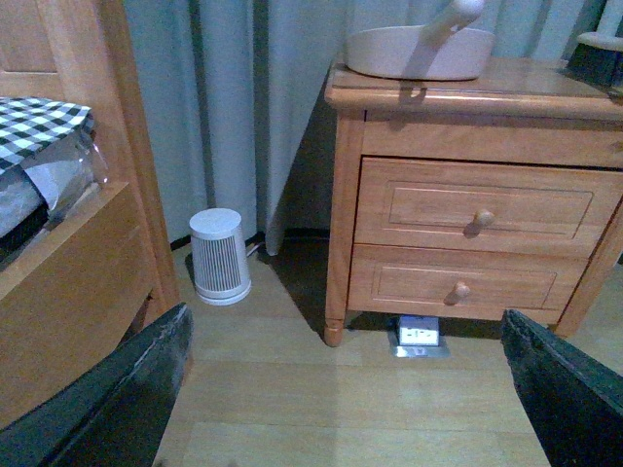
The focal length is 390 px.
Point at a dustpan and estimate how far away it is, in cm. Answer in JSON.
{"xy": [419, 51], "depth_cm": 52.3}
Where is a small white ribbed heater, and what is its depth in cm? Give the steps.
Location: (219, 255)
Edge pixels: (215, 209), (224, 305)
Size in the image = sqrt((224 - 215)^2 + (305 - 209)^2) = 96 px
True size ≈ 21.4 cm
Depth = focal length * true size / size in the image = 390 * 21.4 / 96 = 86.9 cm
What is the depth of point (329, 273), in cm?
68.2
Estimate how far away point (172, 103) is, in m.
0.806
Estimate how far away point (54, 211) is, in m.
0.387
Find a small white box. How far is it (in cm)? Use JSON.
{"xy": [419, 334], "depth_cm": 76.9}
